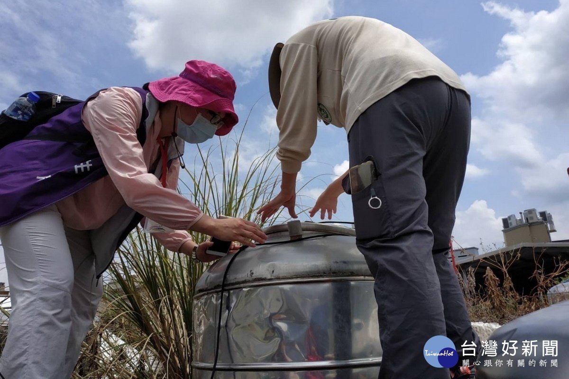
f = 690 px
Could you work out the distance between the pink jacket seen at (128, 172) and the pink bucket hat seen at (201, 91)? Use centimeters.
Answer:
45 centimeters
Depth reading at the beige long-sleeve shirt seen at (343, 77)? Use centimeters.
Answer:
207 centimeters
What's the spatial distance between the spot at pixel (372, 29) and the beige long-sleeve shirt seen at (343, 77)? Use centimeters.
Answer:
18 centimeters
depth from camera for the pink jacket
Use centimeters.
Answer:
216 centimeters
What's the camera's distance to the blue surgical mask? Use centimeters.
Answer:
253 centimeters
